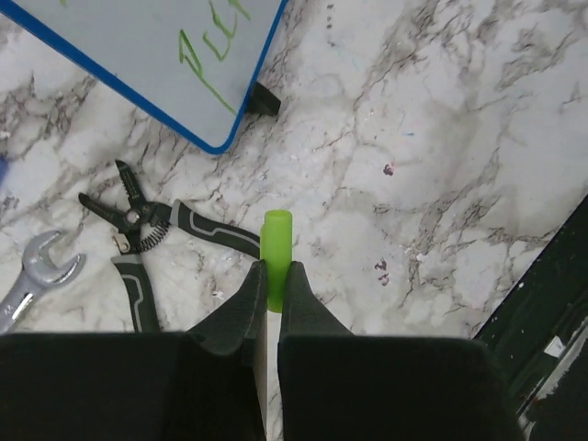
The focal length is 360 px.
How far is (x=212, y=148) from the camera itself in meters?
0.26

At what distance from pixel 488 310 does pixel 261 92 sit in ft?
0.82

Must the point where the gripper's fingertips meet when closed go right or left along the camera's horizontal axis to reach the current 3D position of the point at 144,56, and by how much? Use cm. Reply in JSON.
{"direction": "left", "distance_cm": 7.7}

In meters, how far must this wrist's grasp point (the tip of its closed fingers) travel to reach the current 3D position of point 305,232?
0.14

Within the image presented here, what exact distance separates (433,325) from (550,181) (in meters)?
0.16

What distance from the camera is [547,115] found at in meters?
0.31

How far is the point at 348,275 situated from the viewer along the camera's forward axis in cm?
28.9

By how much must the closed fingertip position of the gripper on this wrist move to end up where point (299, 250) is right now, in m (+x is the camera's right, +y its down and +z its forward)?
(0.009, 0.002, 0.141)

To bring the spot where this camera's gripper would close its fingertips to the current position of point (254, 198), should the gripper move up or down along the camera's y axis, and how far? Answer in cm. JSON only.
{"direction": "up", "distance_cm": 4.0}

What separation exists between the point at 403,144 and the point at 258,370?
262 mm

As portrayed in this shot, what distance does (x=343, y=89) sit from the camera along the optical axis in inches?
12.05

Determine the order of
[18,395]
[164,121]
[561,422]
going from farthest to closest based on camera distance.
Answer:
[561,422], [164,121], [18,395]

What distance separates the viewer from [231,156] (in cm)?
29.7

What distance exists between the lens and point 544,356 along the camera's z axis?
0.28m

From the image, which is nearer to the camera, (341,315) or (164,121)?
(164,121)

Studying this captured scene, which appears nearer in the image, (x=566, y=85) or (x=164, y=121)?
(x=164, y=121)

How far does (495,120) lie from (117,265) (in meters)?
0.33

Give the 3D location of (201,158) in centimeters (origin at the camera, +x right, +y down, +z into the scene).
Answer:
(-7.9, -5.5, 29.7)

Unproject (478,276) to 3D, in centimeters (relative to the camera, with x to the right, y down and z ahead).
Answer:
(14.7, 4.2, 29.1)

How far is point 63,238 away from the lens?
0.941 feet

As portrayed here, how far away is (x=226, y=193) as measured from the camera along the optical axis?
29.4cm

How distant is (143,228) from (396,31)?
0.27 meters

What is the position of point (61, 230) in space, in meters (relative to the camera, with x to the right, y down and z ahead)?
(-0.190, 0.004, 0.288)

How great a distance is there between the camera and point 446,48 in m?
0.31

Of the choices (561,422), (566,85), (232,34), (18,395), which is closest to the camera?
(18,395)

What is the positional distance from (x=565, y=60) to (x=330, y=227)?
10.10 inches
